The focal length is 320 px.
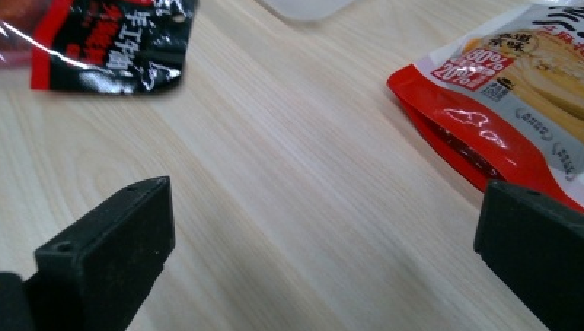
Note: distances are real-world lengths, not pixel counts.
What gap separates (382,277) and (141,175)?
4.12 inches

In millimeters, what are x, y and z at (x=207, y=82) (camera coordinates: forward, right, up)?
(159, -43, 42)

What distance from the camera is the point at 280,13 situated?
0.179m

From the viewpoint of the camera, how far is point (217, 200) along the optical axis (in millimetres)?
129

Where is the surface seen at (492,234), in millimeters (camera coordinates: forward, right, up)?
(80, 51, -17)

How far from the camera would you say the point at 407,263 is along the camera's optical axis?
0.385 feet

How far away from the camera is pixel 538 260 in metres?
0.068

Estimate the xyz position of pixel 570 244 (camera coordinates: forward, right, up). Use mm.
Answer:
(61, 54, -15)

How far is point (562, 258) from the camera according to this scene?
6.2 centimetres

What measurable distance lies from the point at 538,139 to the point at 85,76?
201 millimetres

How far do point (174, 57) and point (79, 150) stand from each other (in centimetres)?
6.4

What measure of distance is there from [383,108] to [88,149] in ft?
0.449

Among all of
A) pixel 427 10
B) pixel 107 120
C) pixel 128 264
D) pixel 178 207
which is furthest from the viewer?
pixel 427 10

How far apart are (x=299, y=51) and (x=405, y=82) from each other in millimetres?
59

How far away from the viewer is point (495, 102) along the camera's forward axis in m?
0.131

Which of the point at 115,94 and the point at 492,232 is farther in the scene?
the point at 115,94

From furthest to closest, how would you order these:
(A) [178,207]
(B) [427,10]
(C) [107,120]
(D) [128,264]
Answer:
(B) [427,10] → (C) [107,120] → (A) [178,207] → (D) [128,264]

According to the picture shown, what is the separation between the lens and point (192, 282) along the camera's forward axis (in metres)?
0.114

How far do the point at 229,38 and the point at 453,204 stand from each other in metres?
0.140

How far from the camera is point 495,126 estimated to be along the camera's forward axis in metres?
0.126

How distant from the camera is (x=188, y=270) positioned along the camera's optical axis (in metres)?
0.115

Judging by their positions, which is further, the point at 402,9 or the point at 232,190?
the point at 402,9

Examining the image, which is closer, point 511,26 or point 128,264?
point 128,264
